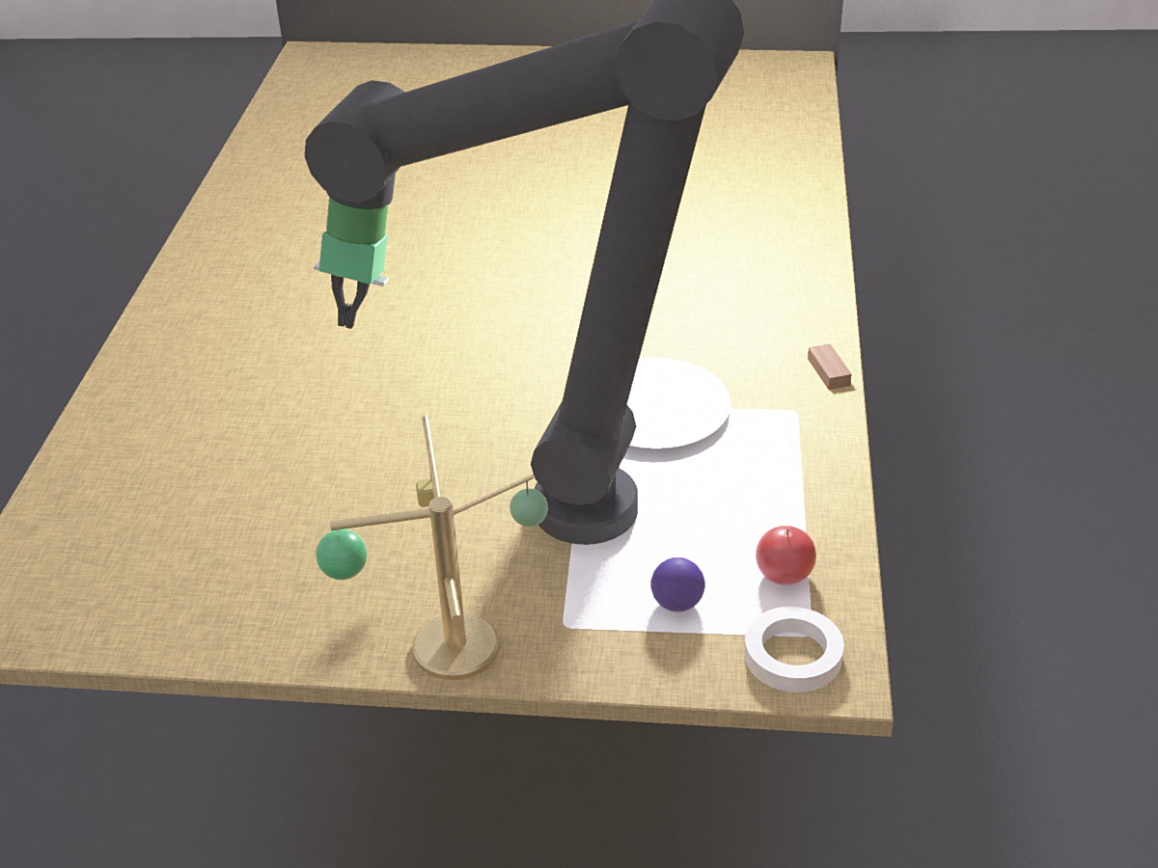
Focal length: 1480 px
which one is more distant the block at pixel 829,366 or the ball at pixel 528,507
the block
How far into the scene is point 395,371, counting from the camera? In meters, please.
2.22 m
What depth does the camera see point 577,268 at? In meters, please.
2.43 m
